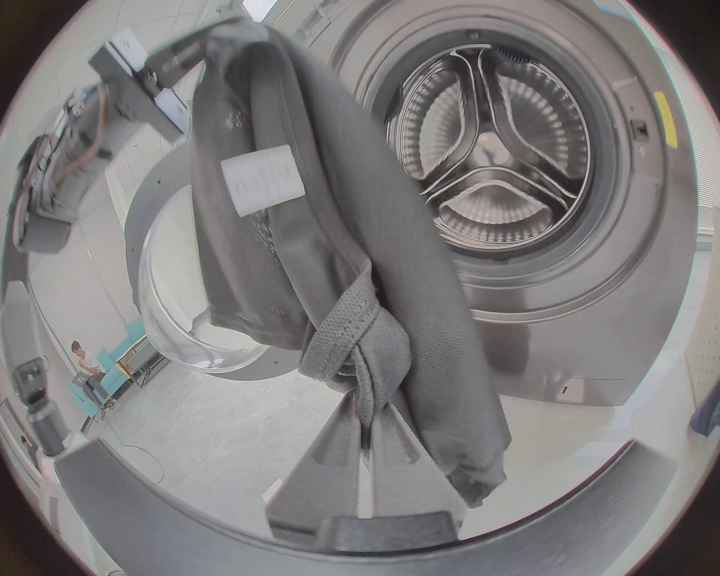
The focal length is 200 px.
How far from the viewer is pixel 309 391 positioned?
0.614 m

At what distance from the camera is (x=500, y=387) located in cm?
33.0

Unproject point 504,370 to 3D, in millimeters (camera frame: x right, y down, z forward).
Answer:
(272, 158, 300)

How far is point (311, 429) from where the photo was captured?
47.4 centimetres

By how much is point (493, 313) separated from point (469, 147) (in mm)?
381

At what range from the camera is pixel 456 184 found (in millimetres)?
437

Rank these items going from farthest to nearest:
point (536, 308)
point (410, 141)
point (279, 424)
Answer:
point (279, 424), point (410, 141), point (536, 308)

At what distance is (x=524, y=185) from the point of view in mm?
332

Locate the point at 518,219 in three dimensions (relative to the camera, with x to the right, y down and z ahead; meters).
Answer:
(0.390, -0.167, 0.386)

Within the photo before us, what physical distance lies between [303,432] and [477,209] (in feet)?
2.556

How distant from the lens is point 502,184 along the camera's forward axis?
367 millimetres

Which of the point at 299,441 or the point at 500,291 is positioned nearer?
the point at 500,291

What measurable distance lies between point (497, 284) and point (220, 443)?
3.142 feet

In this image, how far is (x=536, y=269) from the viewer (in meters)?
0.189

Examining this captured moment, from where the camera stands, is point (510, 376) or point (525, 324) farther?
point (510, 376)

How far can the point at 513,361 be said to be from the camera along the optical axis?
0.906 ft

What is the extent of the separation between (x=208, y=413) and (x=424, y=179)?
1.280m

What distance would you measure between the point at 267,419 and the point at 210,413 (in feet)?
1.366

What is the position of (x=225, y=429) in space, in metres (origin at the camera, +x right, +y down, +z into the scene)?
(-0.526, 0.552, 0.554)

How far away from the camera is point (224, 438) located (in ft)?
1.695

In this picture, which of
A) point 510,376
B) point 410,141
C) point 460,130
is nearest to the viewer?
point 510,376

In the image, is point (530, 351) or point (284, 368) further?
point (284, 368)

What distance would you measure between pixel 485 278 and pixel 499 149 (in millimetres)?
333
